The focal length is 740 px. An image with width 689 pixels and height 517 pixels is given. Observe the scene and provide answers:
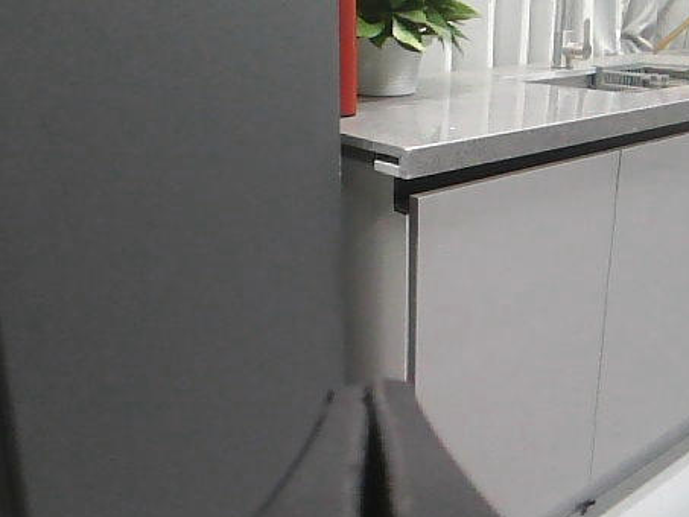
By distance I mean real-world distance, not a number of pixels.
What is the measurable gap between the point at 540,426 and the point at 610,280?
1.045 feet

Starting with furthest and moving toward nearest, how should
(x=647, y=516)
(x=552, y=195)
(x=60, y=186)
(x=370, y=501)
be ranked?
(x=647, y=516)
(x=552, y=195)
(x=60, y=186)
(x=370, y=501)

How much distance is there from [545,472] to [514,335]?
347mm

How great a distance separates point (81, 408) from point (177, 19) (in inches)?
14.48

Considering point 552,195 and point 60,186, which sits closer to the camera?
point 60,186

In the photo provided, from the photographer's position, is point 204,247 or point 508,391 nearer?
point 204,247

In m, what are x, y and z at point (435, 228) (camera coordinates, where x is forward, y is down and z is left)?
(1.106, -0.044, -0.137)

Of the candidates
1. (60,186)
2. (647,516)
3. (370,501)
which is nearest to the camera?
(370,501)

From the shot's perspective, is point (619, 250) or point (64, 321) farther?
point (619, 250)

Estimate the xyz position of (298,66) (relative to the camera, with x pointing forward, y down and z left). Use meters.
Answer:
(0.792, -0.206, 0.049)

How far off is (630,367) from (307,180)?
106.1 cm

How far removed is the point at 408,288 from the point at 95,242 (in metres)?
0.52

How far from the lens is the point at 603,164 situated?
1371mm

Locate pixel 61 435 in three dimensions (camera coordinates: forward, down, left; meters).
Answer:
(0.686, 0.158, 0.252)

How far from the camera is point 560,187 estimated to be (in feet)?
4.25

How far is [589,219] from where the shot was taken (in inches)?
54.23

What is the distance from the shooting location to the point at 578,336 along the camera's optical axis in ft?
4.70

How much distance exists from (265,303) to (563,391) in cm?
82.7

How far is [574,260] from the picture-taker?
1368mm

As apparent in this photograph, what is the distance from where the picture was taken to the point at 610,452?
64.54 inches

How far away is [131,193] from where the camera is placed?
27.35 inches

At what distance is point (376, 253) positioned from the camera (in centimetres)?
110.5

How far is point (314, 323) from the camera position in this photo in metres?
0.88
